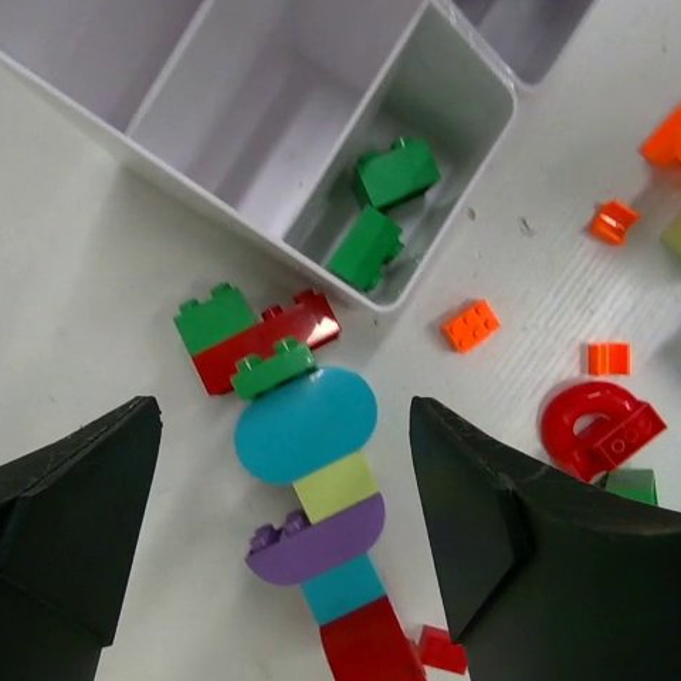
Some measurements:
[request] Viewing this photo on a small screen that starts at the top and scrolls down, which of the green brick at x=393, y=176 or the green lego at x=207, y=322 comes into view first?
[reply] the green brick
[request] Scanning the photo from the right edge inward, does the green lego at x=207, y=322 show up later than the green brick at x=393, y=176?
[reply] yes
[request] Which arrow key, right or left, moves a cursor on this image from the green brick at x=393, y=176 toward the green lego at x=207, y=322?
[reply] left
